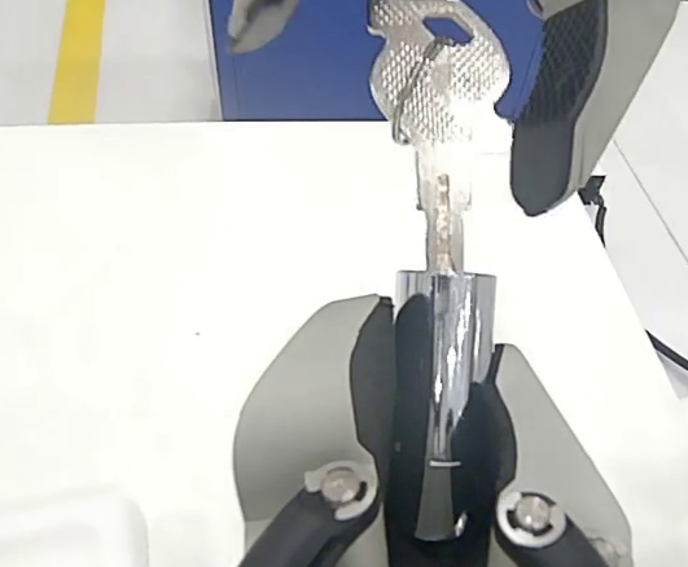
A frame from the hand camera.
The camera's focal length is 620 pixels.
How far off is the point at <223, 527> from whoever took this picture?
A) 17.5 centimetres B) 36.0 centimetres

B

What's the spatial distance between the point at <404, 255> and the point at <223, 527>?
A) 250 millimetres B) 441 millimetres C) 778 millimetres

A

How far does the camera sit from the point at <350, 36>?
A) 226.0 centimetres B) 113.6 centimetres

B

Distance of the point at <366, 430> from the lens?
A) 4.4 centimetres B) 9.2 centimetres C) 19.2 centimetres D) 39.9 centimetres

B

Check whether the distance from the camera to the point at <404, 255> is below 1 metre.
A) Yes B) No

A

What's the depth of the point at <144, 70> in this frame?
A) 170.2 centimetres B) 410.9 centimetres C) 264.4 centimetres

A

